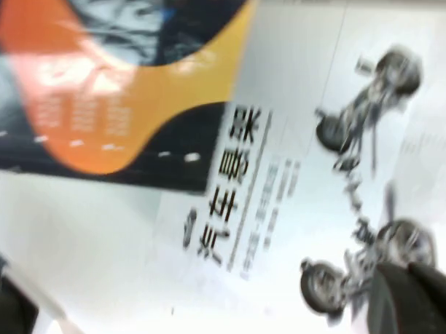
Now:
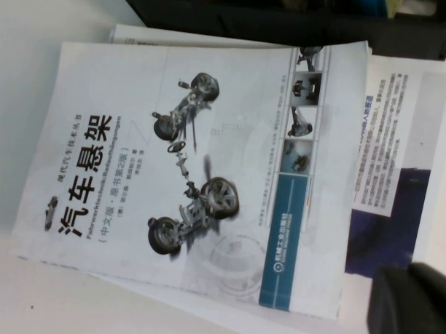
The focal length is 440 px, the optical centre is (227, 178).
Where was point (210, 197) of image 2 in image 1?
[391, 247]
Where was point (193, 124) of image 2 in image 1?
[374, 132]
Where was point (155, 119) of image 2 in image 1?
[319, 119]
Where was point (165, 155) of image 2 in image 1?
[330, 173]
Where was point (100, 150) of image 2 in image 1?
[246, 156]
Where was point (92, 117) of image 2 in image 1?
[237, 109]
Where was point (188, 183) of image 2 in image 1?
[360, 220]
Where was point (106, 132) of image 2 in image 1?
[253, 131]
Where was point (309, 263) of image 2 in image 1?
out of view
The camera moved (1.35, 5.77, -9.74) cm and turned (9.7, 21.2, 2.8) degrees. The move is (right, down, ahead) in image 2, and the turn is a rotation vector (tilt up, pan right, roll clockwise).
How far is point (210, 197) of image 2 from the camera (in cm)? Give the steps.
Same point in image 1: (391, 247)
Lens distortion: small
Corrected for the turn = (391, 247) rotated by (-9.7, -21.2, -2.8) degrees = (229, 315)
Parallax in y = 315 - 197 = 118 px
Pixels from centre = 315 - 178 = 137 px
Depth = (focal length × move down - pixels from centre × move ahead) / parallax = (440 × 5.77 - 137 × (-9.74)) / 118 = (2538.8 - (-1334.38)) / 118 = 3873.18 / 118 = 32.8 cm
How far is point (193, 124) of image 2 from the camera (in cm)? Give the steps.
Same point in image 1: (374, 132)
Lens distortion: small
Corrected for the turn = (374, 132) rotated by (-9.7, -21.2, -2.8) degrees = (205, 205)
Parallax in y = 205 - 124 = 81 px
Pixels from centre = 205 - 178 = 27 px
Depth = (focal length × move down - pixels from centre × move ahead) / parallax = (440 × 5.77 - 27 × (-9.74)) / 81 = (2538.8 - (-262.98)) / 81 = 2801.78 / 81 = 34.6 cm
